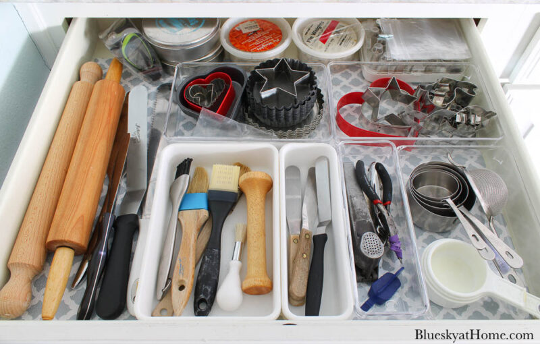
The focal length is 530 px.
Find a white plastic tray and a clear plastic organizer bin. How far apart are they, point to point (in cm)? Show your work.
White plastic tray: at (164, 210), depth ≈ 68.2 cm
Clear plastic organizer bin: at (389, 262), depth ≈ 65.5 cm
Gap in the image plane ≈ 28.7 cm
Depth gap = 68.2 - 65.5 = 2.7 cm
Distance = √(gap in the image plane² + depth gap²) = √(28.7² + 2.7²) = 28.8 cm
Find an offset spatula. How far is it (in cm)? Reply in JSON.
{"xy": [319, 237], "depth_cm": 63.8}
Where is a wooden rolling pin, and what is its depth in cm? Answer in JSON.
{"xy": [84, 184], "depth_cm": 66.9}
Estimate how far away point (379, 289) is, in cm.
61.6
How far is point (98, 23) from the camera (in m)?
0.873
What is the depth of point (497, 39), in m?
0.829
